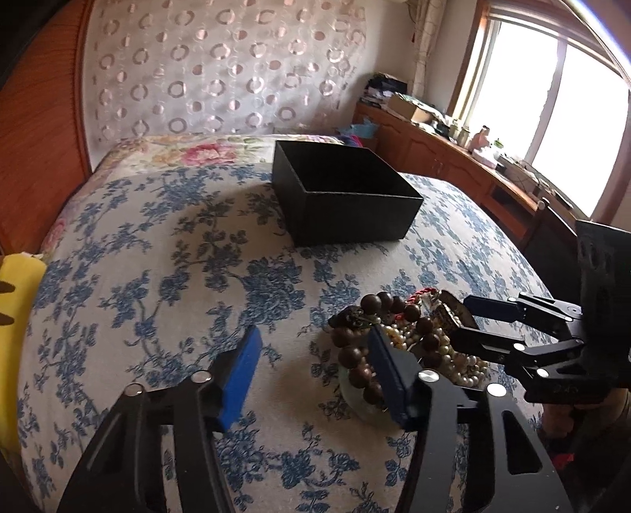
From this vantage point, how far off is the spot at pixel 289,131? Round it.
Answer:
6 feet.
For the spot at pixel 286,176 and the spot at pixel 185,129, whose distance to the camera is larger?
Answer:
The spot at pixel 185,129.
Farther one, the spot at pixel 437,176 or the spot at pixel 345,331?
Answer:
The spot at pixel 437,176.
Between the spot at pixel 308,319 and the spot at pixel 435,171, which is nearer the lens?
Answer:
The spot at pixel 308,319.
